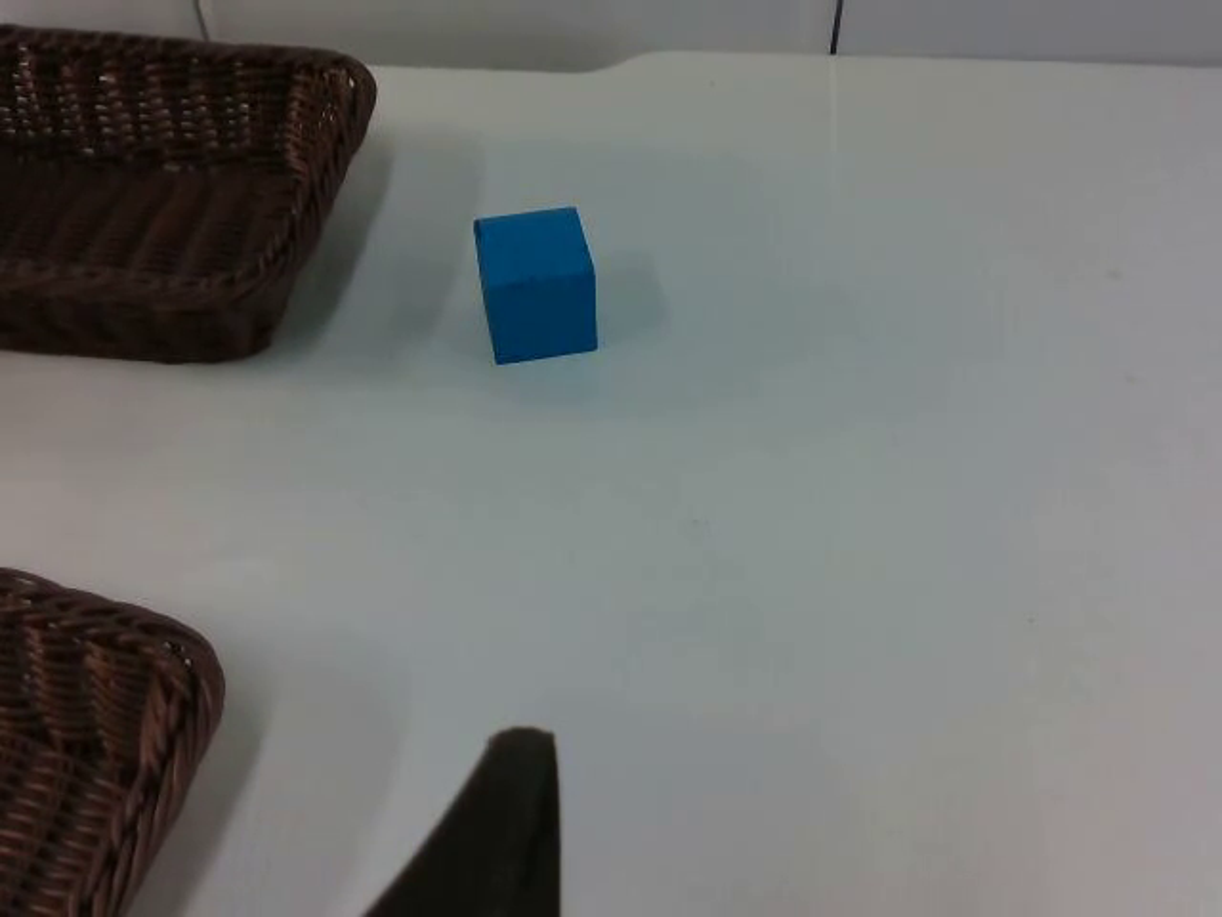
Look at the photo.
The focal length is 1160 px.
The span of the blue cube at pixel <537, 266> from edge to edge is 49 mm.
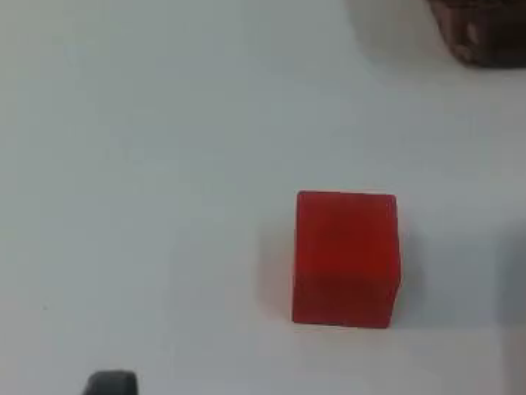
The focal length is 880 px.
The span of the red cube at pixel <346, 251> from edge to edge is 48 mm.
